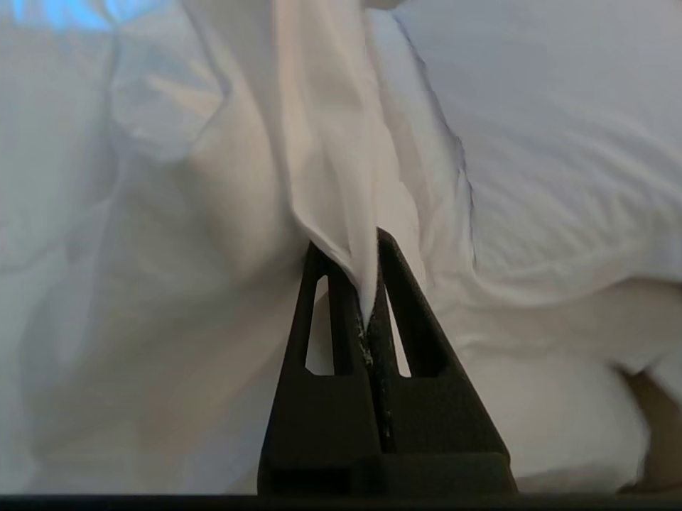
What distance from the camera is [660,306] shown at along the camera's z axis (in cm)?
59.2

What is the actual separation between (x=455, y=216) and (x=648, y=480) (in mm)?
510

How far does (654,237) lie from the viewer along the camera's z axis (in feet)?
1.560

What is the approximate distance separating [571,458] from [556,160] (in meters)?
0.344

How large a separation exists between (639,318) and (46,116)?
0.730 metres

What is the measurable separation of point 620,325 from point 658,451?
23.0cm

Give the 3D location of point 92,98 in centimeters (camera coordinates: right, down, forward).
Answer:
(-27.4, -17.4, 49.2)

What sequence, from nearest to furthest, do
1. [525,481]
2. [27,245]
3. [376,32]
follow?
[27,245] → [525,481] → [376,32]

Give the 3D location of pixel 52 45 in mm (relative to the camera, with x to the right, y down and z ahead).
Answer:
(-327, -238, 501)

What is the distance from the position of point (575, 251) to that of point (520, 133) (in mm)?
158

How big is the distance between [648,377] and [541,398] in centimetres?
20.8

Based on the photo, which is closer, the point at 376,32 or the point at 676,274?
the point at 676,274

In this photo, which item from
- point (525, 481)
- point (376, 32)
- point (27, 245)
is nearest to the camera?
point (27, 245)

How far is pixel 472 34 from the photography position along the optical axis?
69.6 cm

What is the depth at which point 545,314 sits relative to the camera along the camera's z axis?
53.0cm

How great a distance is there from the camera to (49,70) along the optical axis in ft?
1.580

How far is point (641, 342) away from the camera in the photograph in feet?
2.021

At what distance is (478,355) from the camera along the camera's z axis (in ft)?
1.746

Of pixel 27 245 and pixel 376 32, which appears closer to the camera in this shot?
pixel 27 245

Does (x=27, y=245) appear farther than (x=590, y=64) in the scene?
No

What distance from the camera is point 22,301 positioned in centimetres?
34.2

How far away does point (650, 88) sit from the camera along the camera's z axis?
1.707 ft

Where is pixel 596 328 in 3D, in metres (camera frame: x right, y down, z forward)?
(0.318, 0.092, 0.582)
